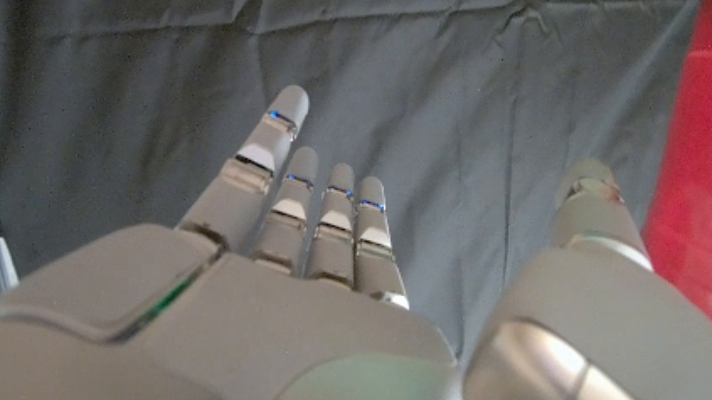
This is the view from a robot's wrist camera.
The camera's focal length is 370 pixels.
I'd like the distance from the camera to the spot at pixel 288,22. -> 49.7 centimetres
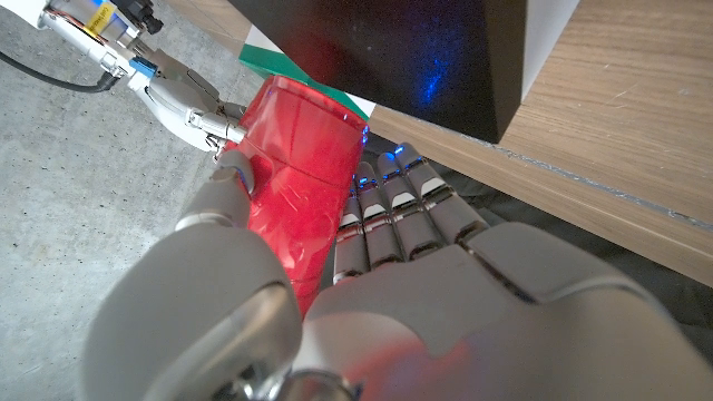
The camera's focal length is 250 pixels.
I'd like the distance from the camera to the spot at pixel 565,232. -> 53.4 centimetres
